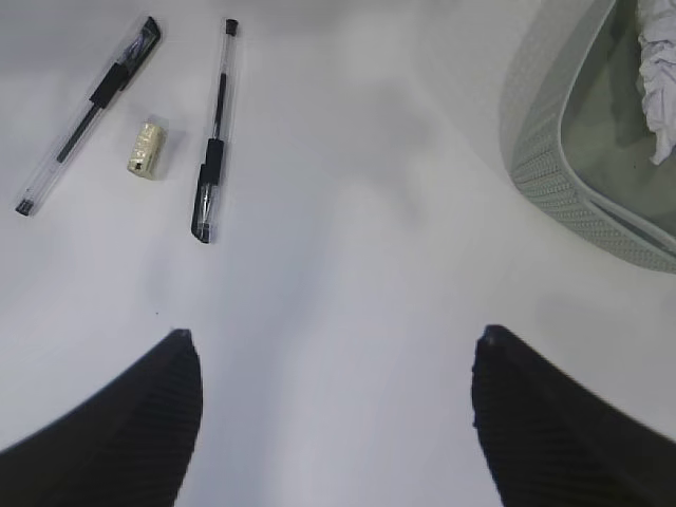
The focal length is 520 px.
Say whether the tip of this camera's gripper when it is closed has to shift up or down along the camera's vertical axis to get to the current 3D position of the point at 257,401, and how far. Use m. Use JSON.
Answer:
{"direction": "down", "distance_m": 0.082}

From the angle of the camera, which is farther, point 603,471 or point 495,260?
point 495,260

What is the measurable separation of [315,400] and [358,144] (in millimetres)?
173

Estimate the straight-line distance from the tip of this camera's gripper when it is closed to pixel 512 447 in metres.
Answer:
0.04

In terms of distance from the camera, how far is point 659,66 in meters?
0.33

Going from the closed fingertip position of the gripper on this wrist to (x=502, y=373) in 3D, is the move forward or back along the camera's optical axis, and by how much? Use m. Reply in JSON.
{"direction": "back", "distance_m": 0.020}

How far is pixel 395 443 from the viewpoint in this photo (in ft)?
1.11

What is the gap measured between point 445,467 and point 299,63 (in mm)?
286

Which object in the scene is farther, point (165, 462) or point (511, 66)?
point (511, 66)

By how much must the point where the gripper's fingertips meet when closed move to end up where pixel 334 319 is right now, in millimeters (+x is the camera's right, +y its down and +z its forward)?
(-3, 31, 221)

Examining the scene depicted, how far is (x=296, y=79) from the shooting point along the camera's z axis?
357 mm

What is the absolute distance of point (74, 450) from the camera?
0.07 metres

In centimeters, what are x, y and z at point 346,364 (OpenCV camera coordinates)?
(0.4, 8.6, 34.0)

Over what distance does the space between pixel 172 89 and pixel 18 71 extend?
98 millimetres

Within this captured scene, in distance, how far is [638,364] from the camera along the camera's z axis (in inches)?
14.10

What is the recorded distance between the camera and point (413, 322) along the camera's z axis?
1.139 feet

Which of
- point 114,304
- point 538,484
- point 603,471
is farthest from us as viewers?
point 114,304

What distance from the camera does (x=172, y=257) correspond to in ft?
1.11

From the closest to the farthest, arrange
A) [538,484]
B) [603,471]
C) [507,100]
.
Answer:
[603,471] → [538,484] → [507,100]

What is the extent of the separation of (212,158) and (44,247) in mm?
119

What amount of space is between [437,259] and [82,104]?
256 mm

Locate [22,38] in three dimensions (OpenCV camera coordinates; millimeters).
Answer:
(-208, -128, 342)

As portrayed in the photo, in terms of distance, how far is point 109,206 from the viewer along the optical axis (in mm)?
337

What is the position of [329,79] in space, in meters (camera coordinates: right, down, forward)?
(-0.008, -0.107, 0.359)

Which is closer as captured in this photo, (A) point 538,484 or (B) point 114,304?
(A) point 538,484

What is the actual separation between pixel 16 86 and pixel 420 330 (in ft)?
1.01

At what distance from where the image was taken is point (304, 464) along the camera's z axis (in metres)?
0.33
